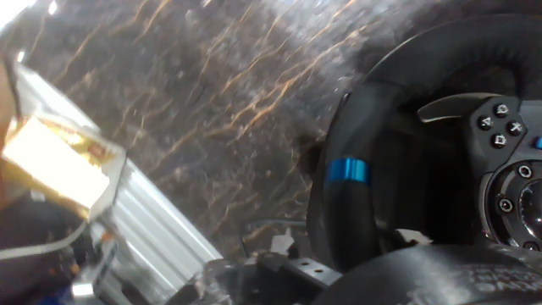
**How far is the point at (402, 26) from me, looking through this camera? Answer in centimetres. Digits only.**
35.3

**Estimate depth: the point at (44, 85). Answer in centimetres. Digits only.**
44.4

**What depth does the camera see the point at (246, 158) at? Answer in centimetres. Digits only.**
43.4

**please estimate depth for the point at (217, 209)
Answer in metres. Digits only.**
0.468

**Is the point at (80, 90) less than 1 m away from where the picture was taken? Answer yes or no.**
yes

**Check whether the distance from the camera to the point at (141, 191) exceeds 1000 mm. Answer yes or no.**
no

